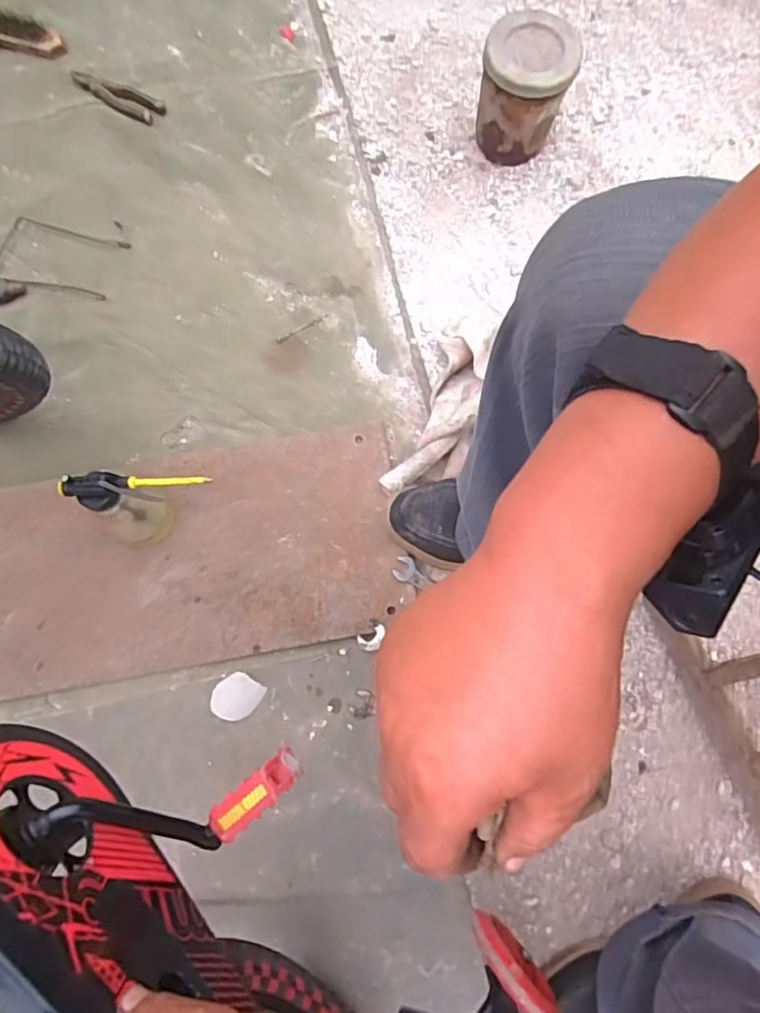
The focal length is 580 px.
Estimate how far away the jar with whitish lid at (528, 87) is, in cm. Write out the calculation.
Edge pixels: (532, 9), (516, 165)
Actual size across the line of sight ≈ 22.6 cm
Size in the image = √((532 - 516)² + (165 - 9)²) = 157 px
Depth = focal length × actual size / size in the image = 580 × 22.6 / 157 = 83.5 cm
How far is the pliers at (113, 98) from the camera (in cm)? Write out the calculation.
Edge pixels: (70, 73), (163, 116)
Actual size across the line of sight ≈ 15.6 cm
Size in the image = √((163 - 70)² + (116 - 73)²) = 102 px
Depth = focal length × actual size / size in the image = 580 × 15.6 / 102 = 88.7 cm
